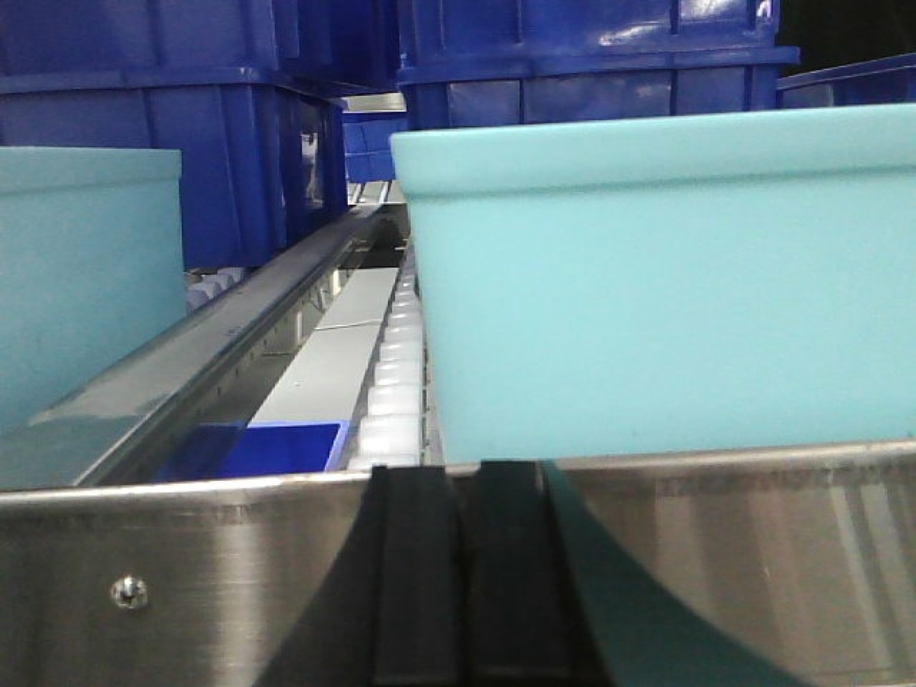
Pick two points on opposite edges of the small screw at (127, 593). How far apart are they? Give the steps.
Real size ≈ 1.0 cm
Edge pixels: (109, 593), (148, 593)
Apparent size = 148 - 109 = 39 px
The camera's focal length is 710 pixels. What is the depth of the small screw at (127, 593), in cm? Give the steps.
Distance from the camera = focal length * real size / apparent size = 710 * 1.0 / 39 = 18.2 cm
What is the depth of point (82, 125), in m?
0.602
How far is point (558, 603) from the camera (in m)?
0.078
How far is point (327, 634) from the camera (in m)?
0.075
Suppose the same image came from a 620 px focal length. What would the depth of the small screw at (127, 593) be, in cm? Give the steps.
Distance from the camera = focal length * real size / apparent size = 620 * 1.0 / 39 = 15.9 cm
